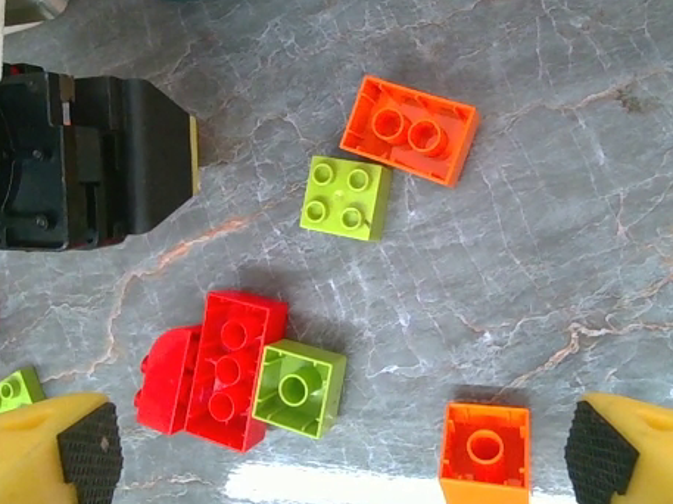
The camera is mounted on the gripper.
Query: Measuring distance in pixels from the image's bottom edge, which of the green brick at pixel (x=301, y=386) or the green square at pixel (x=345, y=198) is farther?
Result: The green square
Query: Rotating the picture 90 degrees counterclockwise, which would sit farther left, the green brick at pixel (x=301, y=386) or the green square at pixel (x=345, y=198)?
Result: The green square
